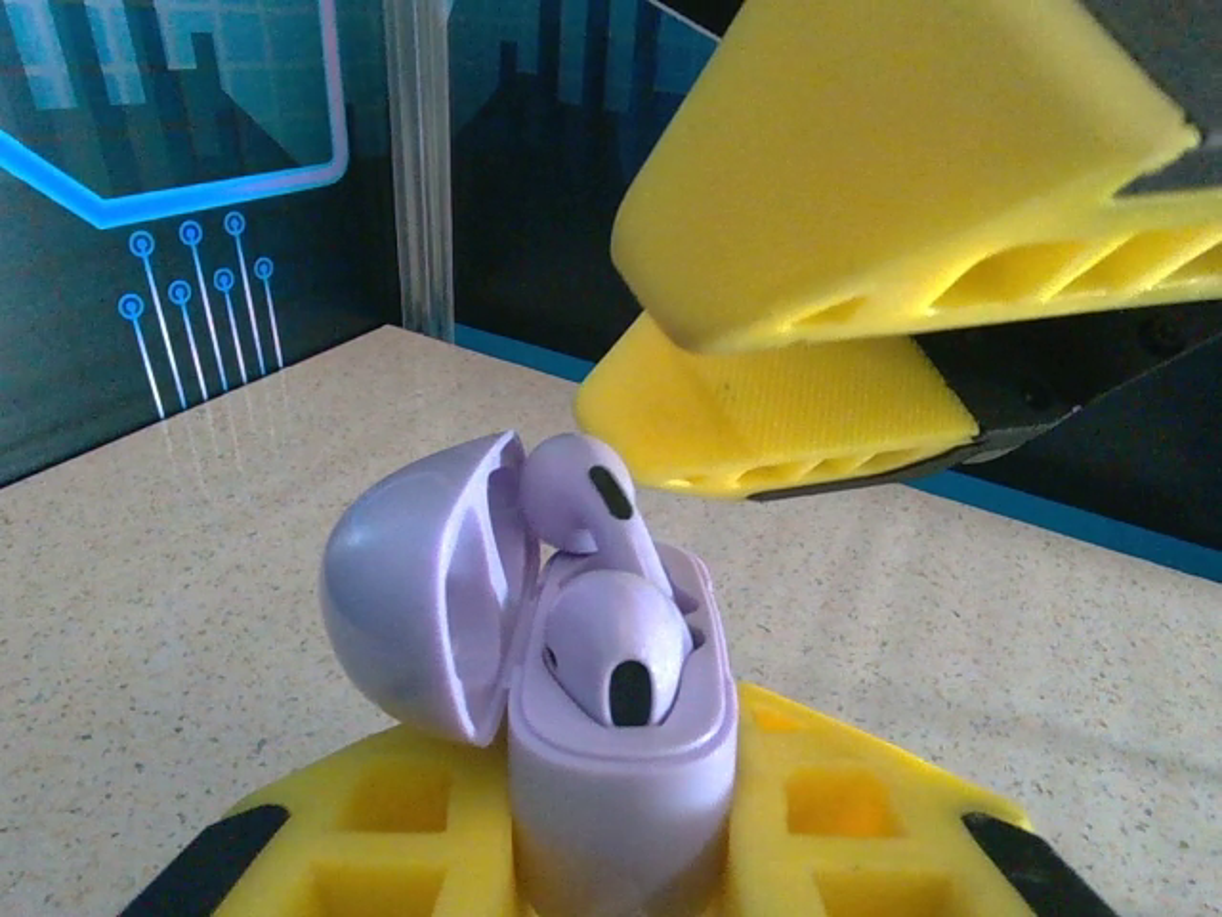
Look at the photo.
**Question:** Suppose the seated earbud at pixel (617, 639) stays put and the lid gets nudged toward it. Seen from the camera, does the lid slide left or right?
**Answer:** right

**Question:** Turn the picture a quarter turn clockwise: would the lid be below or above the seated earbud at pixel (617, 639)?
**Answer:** above

